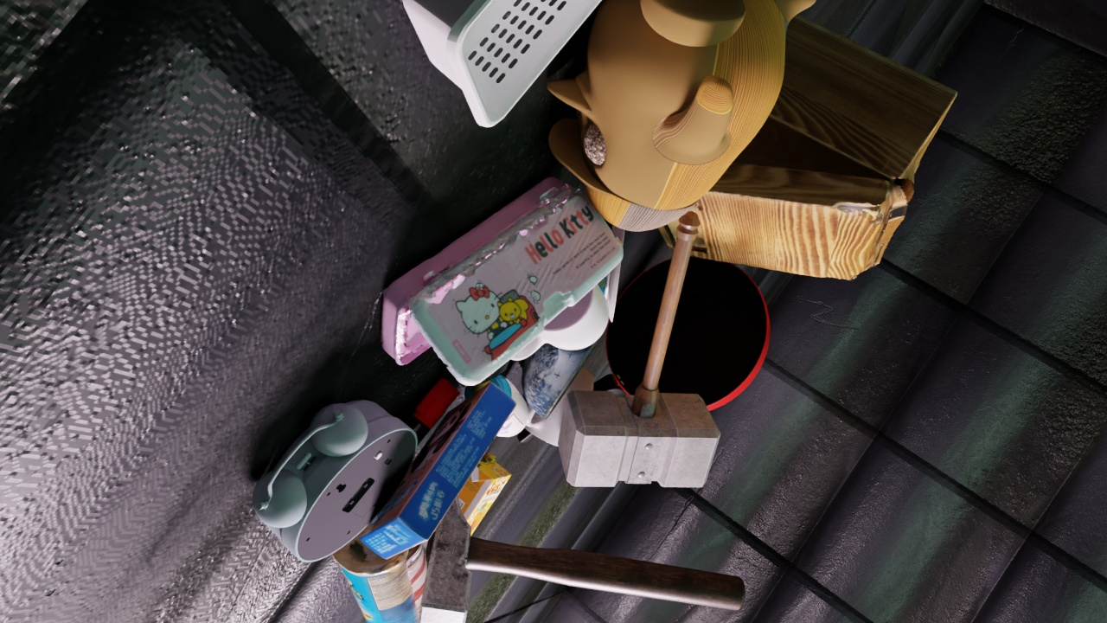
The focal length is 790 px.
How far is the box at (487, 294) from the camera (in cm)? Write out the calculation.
Endpoints: (397, 362), (596, 209)
Real span ≈ 18.9 cm
Span in pixels = √((596 - 397)² + (362 - 209)²) = 251 px
Depth = focal length × real span / span in pixels = 790 × 18.9 / 251 = 59.5 cm
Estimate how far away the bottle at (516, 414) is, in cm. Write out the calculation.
Endpoints: (500, 375), (507, 437)
Real span ≈ 6.2 cm
Span in pixels = √((507 - 500)² + (437 - 375)²) = 62 px
Depth = focal length × real span / span in pixels = 790 × 6.2 / 62 = 79.0 cm
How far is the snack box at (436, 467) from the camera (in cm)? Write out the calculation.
Endpoints: (503, 378), (381, 557)
Real span ≈ 18.6 cm
Span in pixels = √((503 - 381)² + (557 - 378)²) = 217 px
Depth = focal length × real span / span in pixels = 790 × 18.6 / 217 = 67.7 cm
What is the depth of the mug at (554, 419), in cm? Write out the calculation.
Endpoints: (585, 368), (540, 440)
Real span ≈ 10.1 cm
Span in pixels = √((585 - 540)² + (440 - 368)²) = 85 px
Depth = focal length × real span / span in pixels = 790 × 10.1 / 85 = 93.9 cm
